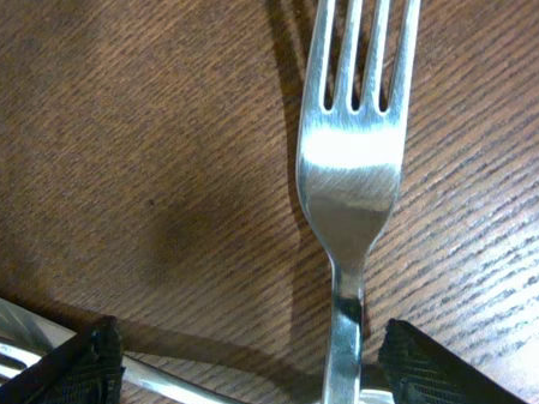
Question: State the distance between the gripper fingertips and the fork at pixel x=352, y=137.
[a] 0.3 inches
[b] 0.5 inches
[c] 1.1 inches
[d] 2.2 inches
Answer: [d] 2.2 inches

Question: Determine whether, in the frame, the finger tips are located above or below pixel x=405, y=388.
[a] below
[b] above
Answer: [b] above

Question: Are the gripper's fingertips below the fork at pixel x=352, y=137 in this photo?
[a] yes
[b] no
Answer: [a] yes

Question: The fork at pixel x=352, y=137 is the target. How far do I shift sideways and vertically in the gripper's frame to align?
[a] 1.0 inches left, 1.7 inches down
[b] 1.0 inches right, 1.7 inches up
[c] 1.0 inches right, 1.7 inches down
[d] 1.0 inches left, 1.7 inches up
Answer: [b] 1.0 inches right, 1.7 inches up

